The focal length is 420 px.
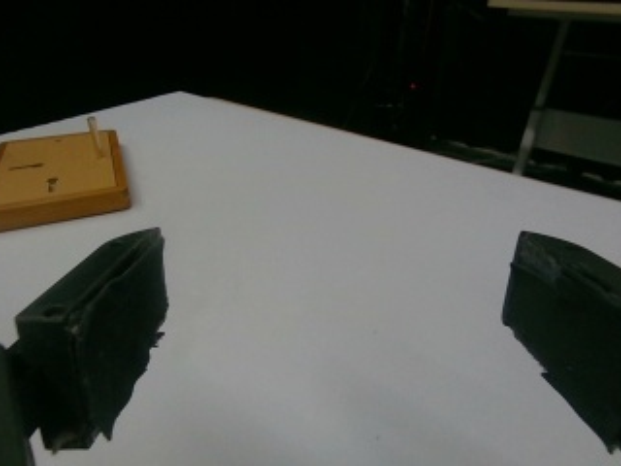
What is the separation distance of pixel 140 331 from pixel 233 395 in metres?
0.15

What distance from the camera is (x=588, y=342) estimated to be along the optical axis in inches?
2.88

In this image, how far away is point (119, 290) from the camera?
0.237ft

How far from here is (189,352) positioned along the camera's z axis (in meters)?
0.24

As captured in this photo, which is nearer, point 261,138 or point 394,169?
point 394,169

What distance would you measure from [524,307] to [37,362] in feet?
0.29

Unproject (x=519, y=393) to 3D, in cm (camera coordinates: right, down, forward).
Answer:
(10.8, 8.4, 22.4)

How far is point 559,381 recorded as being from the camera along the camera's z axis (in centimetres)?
8.0

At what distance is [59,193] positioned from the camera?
34.6 cm

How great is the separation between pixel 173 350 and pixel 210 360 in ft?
0.07

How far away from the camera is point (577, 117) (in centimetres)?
150.5

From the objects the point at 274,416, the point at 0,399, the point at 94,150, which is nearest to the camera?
the point at 0,399

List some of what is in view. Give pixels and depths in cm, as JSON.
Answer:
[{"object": "board", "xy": [53, 179], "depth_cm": 37.0}]

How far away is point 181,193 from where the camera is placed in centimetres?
40.0

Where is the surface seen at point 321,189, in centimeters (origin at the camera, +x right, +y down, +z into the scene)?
(1.0, -4.3, 41.8)

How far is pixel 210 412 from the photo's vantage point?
8.08 inches

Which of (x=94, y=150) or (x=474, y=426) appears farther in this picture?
(x=94, y=150)
